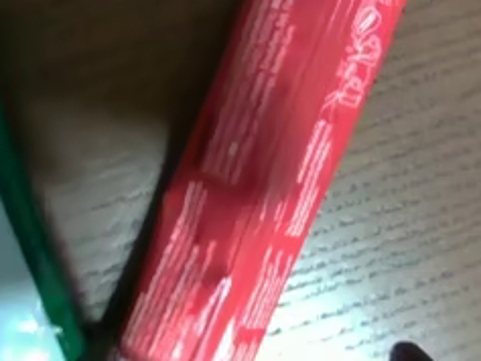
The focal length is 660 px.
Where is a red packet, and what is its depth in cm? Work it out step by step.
Position in the image: (285, 124)
Edges: (229, 41), (366, 96)
Apparent size = sqrt((366 - 229)^2 + (96 - 41)^2) = 148 px
True size ≈ 2.7 cm
Depth = focal length * true size / apparent size = 660 * 2.7 / 148 = 12.0 cm
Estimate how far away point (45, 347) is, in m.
0.115
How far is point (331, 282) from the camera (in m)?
0.142
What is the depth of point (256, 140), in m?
0.119
